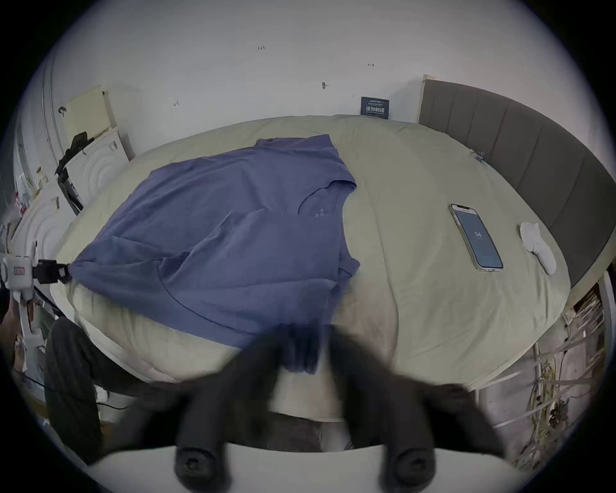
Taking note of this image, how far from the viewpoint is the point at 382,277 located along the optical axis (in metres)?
0.192

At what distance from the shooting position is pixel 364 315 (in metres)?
0.168

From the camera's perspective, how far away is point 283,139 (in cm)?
42.2

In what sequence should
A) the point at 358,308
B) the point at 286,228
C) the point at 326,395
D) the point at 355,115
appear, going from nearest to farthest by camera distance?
the point at 326,395, the point at 358,308, the point at 286,228, the point at 355,115

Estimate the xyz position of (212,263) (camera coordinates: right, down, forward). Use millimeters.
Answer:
(-117, 20, 204)

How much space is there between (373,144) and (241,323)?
0.522 metres

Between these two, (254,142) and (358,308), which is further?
(254,142)

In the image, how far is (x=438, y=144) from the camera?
46.0 cm

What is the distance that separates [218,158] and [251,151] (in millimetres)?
95

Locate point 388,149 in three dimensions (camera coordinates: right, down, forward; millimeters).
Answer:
(215, -264, 416)

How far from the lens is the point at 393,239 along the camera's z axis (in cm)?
22.6

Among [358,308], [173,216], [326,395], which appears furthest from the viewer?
[173,216]

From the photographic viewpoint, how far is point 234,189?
0.313 metres

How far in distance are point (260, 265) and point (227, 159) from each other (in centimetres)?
34.3

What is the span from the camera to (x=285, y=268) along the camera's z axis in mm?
196

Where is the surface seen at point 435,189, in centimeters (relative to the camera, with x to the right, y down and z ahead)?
(25.5, -11.4, 29.6)

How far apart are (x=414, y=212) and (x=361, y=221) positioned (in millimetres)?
97

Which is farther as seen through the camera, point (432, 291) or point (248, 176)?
point (248, 176)

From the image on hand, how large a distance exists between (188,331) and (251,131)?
2.396 ft

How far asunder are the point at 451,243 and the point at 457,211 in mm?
94

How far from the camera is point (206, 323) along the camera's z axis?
0.153 meters

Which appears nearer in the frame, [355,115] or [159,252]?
[159,252]

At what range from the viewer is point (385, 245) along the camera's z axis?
0.721 ft
